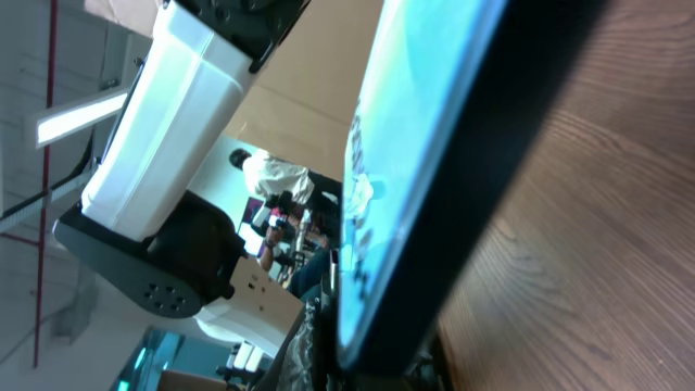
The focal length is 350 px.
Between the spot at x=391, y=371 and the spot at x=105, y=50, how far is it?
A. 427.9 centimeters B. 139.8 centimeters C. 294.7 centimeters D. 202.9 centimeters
A. 427.9 centimeters
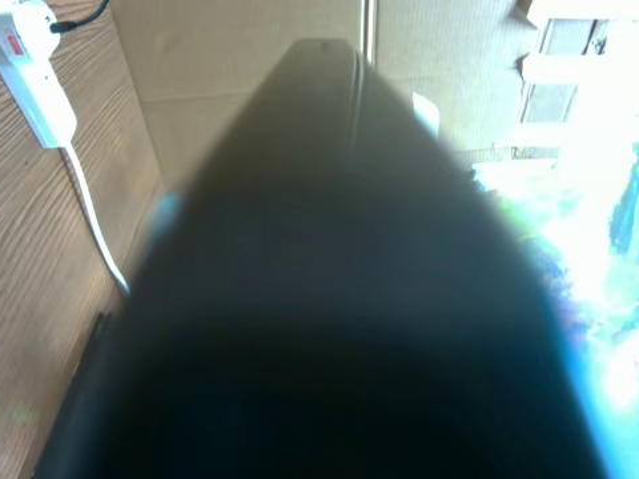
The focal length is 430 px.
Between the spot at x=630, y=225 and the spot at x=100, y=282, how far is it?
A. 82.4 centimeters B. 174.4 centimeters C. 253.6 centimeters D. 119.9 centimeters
D. 119.9 centimeters
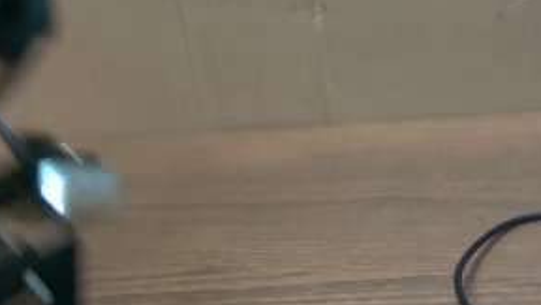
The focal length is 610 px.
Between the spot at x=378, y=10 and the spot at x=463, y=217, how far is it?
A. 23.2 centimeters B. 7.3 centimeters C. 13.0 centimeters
A. 23.2 centimeters
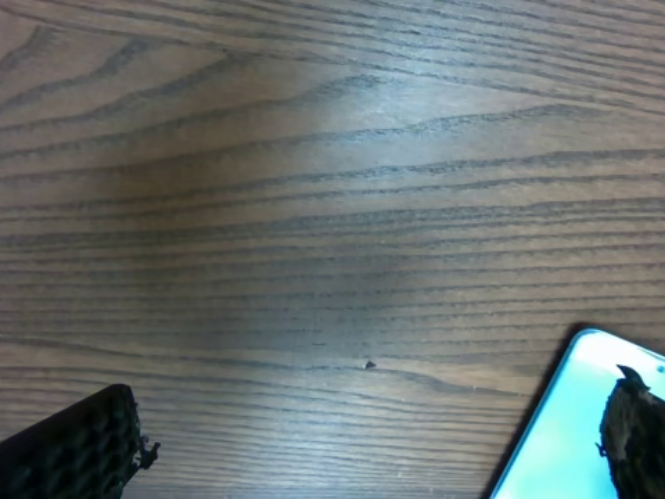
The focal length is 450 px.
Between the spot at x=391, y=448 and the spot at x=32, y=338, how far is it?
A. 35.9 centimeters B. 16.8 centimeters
B. 16.8 centimeters
